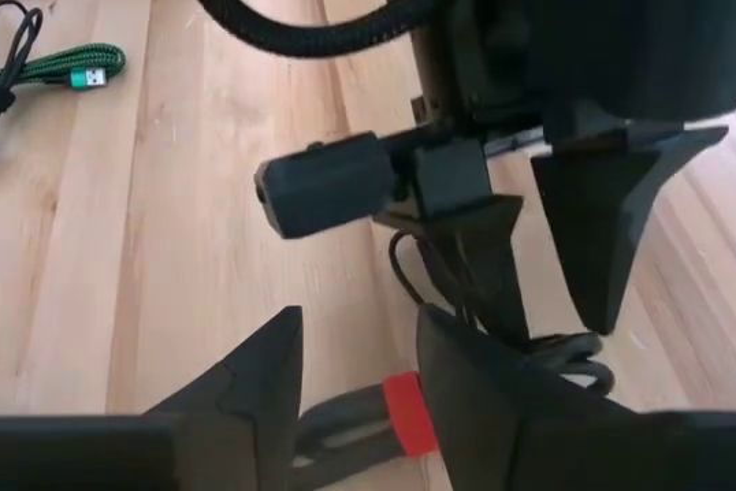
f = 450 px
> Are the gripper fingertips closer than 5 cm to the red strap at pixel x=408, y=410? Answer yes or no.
no
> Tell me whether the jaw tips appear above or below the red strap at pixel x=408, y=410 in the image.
above
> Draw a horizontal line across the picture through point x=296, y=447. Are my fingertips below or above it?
above
